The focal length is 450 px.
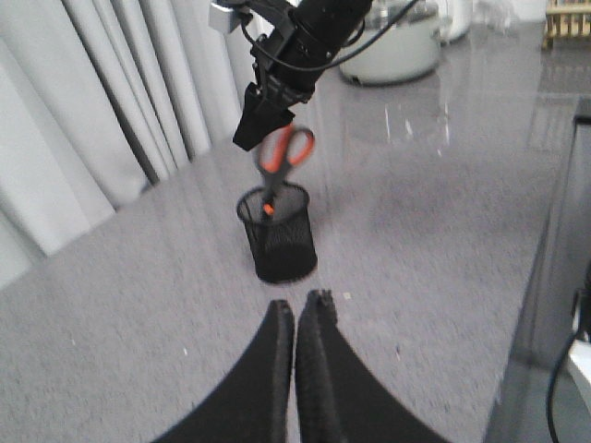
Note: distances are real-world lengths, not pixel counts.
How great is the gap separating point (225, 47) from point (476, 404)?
0.81 m

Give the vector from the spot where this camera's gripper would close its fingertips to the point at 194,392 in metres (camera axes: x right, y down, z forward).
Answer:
(-0.098, 0.151, 0.329)

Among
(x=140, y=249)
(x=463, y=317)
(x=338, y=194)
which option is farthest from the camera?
(x=338, y=194)

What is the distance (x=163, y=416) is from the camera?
1.406ft

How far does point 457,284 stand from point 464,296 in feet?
0.07

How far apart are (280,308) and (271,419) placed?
0.133 ft

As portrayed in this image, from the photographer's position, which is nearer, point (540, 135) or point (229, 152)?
point (540, 135)

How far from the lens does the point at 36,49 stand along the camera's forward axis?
655 millimetres

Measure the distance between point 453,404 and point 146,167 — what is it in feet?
2.25

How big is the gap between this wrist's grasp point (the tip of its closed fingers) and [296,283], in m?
0.44

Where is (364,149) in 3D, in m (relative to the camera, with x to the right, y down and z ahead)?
(0.124, -0.097, 0.829)

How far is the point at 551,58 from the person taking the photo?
1.07 metres

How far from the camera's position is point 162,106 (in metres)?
0.85

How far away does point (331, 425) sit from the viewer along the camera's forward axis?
2.53 inches

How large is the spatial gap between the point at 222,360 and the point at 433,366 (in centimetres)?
21.1

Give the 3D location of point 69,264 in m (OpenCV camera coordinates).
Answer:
(-0.327, 0.089, 0.663)

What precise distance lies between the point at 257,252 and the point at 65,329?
0.25 m

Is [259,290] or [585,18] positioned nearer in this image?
[259,290]

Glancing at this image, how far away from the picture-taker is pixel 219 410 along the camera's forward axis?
6.7 cm

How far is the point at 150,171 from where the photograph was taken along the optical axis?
2.867 ft

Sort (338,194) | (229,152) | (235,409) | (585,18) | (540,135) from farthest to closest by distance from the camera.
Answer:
(585,18)
(229,152)
(540,135)
(338,194)
(235,409)

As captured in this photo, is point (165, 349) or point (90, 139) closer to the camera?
point (165, 349)

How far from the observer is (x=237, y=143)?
483 millimetres

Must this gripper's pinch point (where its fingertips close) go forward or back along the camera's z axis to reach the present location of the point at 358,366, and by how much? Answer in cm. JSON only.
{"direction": "back", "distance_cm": 3.5}

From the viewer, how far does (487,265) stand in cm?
53.2

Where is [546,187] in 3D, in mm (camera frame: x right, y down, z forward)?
(350, -21, 643)

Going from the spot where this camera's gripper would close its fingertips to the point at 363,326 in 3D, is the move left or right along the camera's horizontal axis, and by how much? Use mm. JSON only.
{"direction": "right", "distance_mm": 72}
